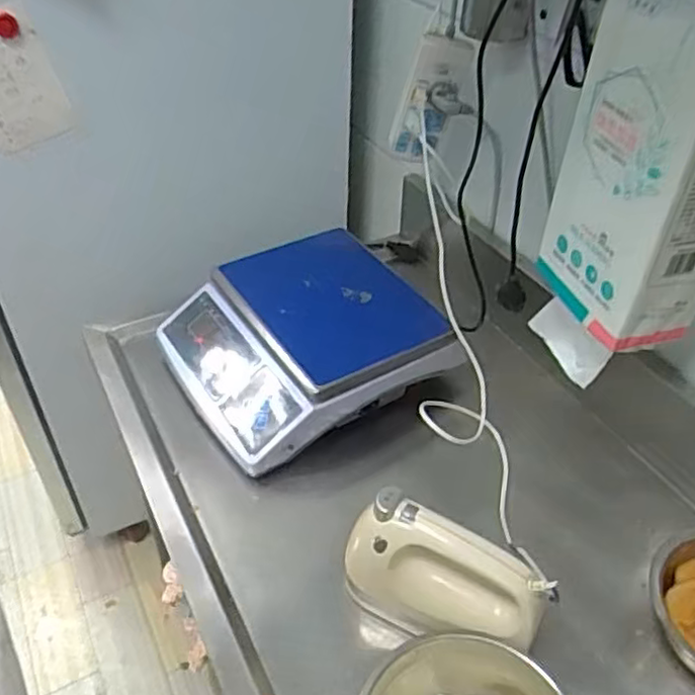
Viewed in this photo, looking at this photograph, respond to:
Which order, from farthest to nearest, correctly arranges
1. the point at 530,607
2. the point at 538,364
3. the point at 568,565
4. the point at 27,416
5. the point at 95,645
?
the point at 95,645 > the point at 27,416 > the point at 538,364 > the point at 568,565 > the point at 530,607

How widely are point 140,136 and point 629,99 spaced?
94.8 cm

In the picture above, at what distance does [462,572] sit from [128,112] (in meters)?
1.008

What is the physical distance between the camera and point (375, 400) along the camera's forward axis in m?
0.857

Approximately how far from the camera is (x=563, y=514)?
852 mm

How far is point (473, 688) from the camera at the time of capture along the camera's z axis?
633 millimetres

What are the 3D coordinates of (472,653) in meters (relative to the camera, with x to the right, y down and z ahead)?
(0.115, 0.279, 0.632)

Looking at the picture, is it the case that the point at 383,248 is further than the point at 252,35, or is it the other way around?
the point at 383,248

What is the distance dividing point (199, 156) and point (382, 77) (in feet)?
1.289

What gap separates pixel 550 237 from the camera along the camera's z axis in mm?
758

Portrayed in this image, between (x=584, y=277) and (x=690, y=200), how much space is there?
145mm

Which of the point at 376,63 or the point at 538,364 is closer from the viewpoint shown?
the point at 538,364

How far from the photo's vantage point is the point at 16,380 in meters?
1.189

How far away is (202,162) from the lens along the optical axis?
1312mm

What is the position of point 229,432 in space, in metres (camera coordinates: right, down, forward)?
(-0.146, 0.104, 0.835)

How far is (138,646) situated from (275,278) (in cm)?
91.8

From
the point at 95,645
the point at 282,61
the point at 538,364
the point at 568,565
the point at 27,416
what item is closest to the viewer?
the point at 568,565

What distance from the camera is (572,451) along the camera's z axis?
890 mm

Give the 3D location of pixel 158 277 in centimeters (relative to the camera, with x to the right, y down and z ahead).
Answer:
(-43.3, -16.0, 154.4)

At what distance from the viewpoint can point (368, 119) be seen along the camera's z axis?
3.952ft

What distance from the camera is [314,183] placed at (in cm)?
136.2

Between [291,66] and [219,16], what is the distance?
0.156m

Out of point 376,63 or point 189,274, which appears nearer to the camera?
point 376,63
